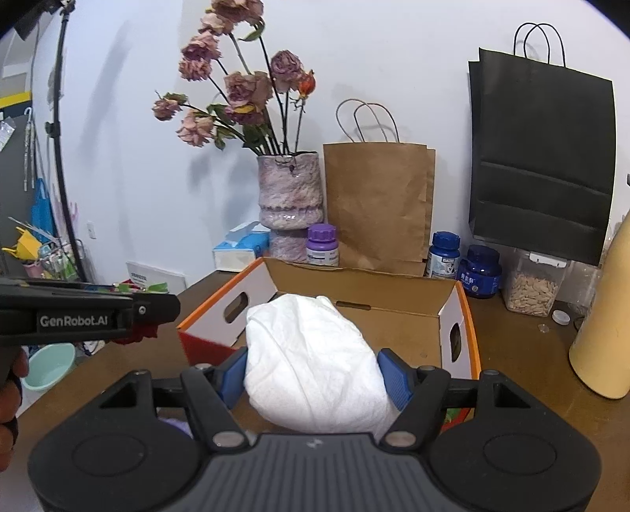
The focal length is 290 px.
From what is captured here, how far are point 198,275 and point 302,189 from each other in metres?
0.563

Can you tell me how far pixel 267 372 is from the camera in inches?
4.68

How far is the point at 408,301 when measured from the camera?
0.443 metres

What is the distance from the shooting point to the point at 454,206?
51.3cm

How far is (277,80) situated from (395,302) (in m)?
0.401

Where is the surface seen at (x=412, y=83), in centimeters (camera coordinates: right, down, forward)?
(18.2, -38.1, 43.7)

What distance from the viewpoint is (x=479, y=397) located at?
0.070 meters

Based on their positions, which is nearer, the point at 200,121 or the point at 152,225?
the point at 200,121

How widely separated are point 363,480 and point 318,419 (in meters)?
0.071

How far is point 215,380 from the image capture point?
9.3cm

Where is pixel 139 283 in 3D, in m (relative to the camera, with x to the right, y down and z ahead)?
(-0.776, -0.003, 1.120)

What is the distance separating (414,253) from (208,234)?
0.599m

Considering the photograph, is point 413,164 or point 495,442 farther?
point 413,164

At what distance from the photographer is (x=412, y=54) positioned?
405mm

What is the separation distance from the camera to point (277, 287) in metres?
0.511

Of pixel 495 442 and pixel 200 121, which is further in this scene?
pixel 200 121

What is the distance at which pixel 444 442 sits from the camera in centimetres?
5.2

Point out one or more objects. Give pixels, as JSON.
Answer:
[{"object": "pale green round vessel", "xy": [47, 366]}]
